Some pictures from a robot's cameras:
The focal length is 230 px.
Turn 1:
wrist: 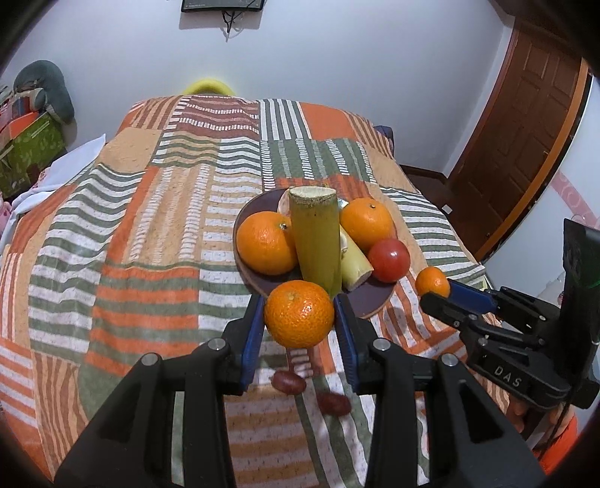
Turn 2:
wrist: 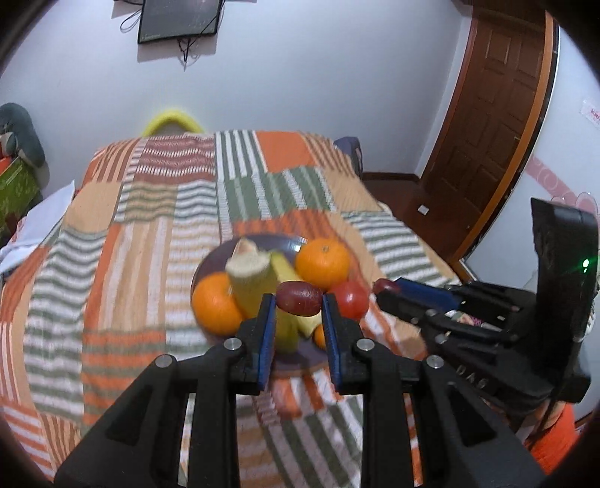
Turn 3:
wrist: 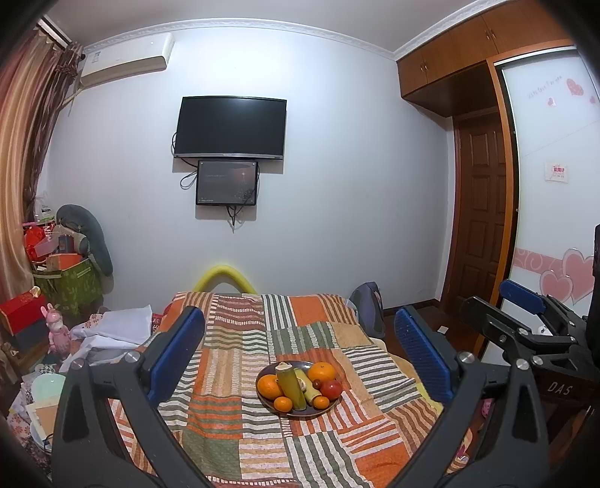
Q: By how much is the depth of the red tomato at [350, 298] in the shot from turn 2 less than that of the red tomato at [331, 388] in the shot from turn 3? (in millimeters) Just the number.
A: 191
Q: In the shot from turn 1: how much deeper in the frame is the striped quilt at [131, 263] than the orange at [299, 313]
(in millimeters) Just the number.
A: 89
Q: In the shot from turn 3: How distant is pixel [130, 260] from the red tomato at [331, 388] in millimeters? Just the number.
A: 1575
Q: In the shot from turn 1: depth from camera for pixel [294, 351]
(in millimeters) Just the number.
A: 185
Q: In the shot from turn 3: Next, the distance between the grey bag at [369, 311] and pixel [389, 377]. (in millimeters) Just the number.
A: 1139
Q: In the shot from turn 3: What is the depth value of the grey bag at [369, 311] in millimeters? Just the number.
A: 1592
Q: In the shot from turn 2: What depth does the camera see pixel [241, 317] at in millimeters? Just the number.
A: 196
